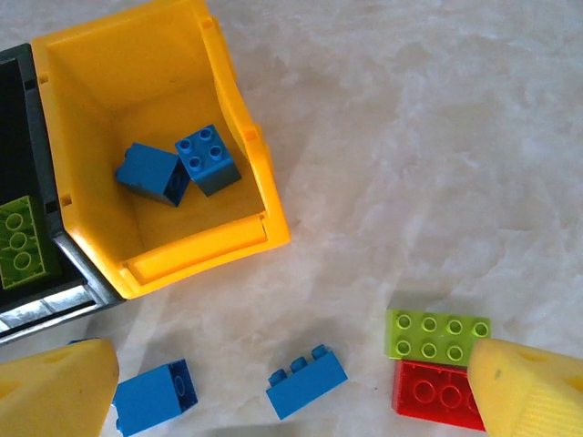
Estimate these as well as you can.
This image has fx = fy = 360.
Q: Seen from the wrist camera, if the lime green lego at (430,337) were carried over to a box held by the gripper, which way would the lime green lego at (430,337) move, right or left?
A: left
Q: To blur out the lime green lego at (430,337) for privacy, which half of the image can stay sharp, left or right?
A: left
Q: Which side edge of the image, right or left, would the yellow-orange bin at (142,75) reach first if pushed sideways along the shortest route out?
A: left
